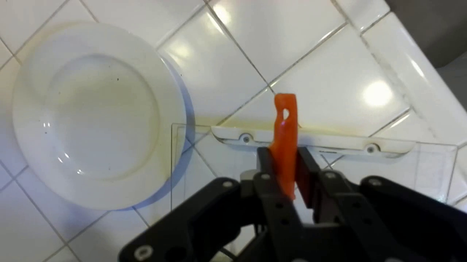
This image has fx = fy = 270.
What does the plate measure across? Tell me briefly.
The plate has a width of 0.194 meters.
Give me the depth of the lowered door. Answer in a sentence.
The lowered door lies at roughly 0.294 meters from the camera.
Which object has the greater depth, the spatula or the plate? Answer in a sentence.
Between the spatula and the plate, the object deeper in the scene is the plate.
